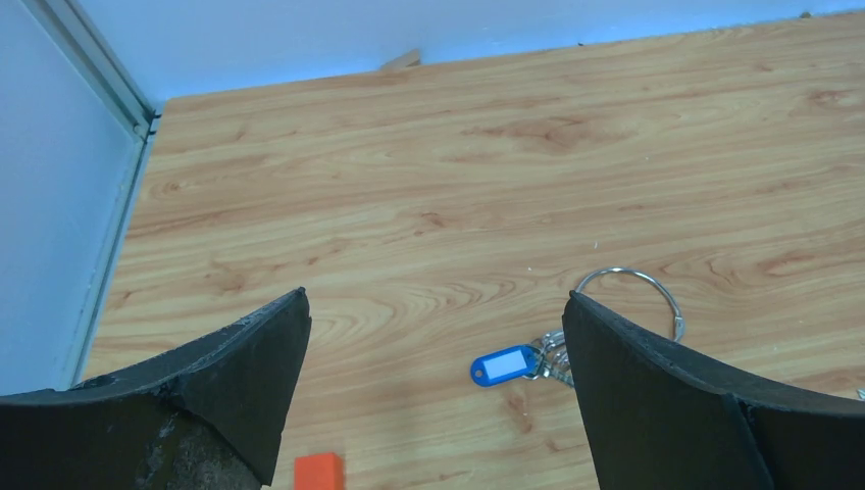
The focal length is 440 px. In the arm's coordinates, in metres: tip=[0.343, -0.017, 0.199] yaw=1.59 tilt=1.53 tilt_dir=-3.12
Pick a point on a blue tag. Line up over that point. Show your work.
Blue tag: at (506, 364)
Spot straight below the gripper: (454, 438)
Gap right in the picture ~ 0.038 m
Gap up in the picture ~ 0.049 m
Picture right, in the arm's axes = (cos(yaw), sin(yaw)) = (cos(1.59), sin(1.59)) = (-0.019, 1.000)
Picture up, in the arm's axes = (-sin(yaw), cos(yaw)) = (-1.000, -0.019)
Move = gap right * picture right + gap up * picture up = 0.038 * (-0.019, 1.000) + 0.049 * (-1.000, -0.019) = (-0.050, 0.037) m
New position = tip + move = (0.343, -0.017) + (-0.050, 0.037) = (0.293, 0.020) m
Distance to move = sqrt((-0.050)**2 + 0.037**2) = 0.062 m
Lined up before moving (within 0.02 m)? 0.062 >= 0.02, so no
